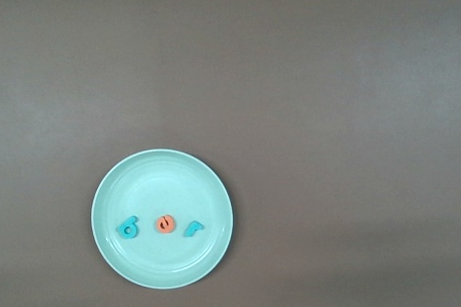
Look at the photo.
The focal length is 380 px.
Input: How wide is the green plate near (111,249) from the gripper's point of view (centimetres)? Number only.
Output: 20.0
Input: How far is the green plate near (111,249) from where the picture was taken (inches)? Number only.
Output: 21.5
